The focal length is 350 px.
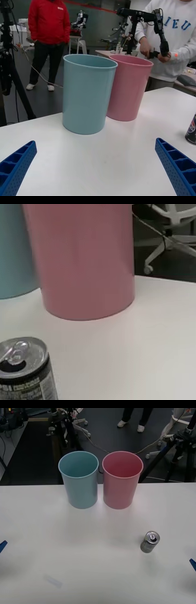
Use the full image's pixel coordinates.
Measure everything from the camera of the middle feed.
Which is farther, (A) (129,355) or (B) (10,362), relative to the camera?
(A) (129,355)

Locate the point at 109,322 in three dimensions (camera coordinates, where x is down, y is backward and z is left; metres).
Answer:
(0.028, -0.505, -0.015)

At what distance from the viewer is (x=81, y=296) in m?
0.49

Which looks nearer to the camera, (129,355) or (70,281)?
(129,355)

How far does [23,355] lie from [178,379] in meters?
0.19

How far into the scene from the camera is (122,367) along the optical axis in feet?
1.37

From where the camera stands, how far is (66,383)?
40.0 centimetres

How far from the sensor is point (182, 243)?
8.766 feet

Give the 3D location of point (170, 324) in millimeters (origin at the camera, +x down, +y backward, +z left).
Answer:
(30, -486, -98)

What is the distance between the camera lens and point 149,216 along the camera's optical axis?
2470 mm

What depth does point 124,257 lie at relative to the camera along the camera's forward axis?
1.624ft

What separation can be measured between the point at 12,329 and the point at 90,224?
0.635ft

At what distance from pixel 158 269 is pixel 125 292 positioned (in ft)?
7.11

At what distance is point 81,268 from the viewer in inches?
18.62

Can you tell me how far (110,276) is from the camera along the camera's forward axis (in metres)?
0.49

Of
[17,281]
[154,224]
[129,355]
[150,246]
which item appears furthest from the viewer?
[150,246]

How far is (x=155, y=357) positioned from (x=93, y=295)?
0.415 ft
